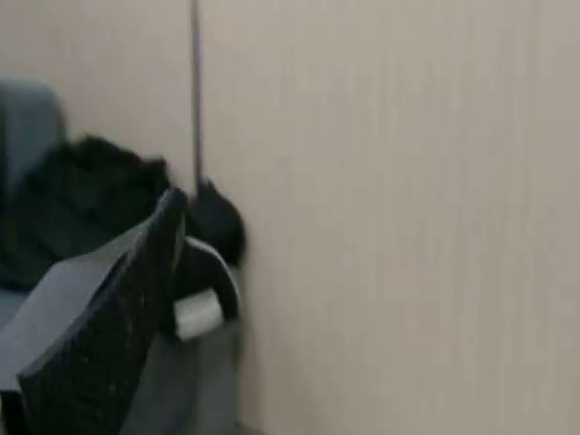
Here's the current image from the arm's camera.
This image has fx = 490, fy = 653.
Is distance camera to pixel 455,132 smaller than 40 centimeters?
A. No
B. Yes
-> A
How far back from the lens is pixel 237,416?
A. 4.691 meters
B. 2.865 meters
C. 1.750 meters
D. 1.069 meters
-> D
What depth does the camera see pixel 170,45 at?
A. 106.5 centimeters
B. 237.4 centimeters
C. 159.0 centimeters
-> A
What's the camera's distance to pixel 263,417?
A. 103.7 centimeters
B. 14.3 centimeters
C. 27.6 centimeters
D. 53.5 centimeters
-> A
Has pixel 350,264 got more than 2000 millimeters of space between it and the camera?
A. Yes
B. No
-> B
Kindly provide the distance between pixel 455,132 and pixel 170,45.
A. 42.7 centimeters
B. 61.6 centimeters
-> B
